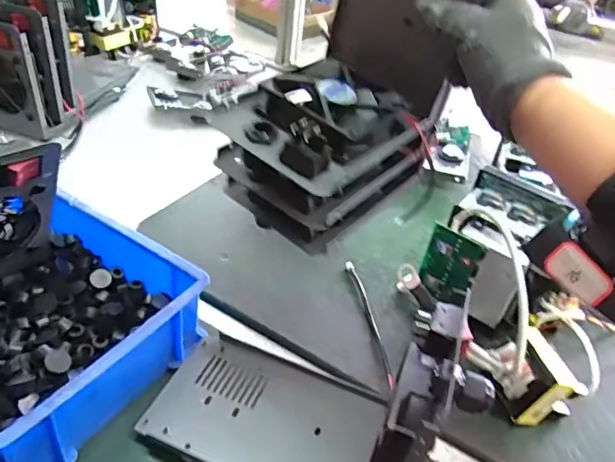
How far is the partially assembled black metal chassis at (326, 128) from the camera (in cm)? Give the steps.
Opposite edges: (211, 119), (420, 143)
Real span ≈ 16.4 cm
Span in the image = √((420 − 211)² + (143 − 119)²) = 210 px
Focal length ≈ 510 px
Distance from the camera = focal length × real span ÷ span in the image = 510 × 16.4 ÷ 210 = 39.8 cm
